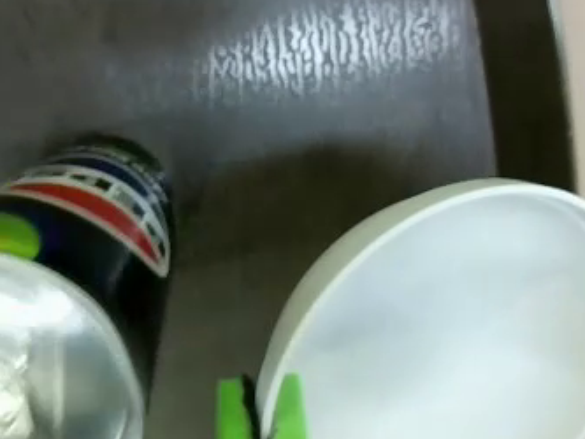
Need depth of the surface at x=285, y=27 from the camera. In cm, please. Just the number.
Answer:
19.3
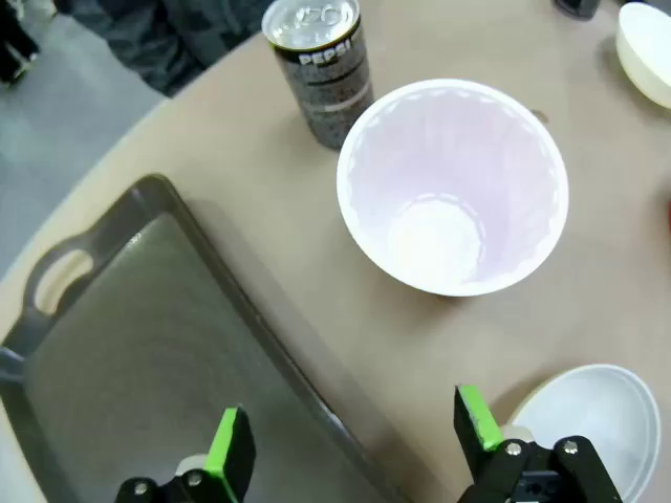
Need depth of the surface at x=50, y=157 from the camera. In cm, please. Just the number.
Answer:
122.8
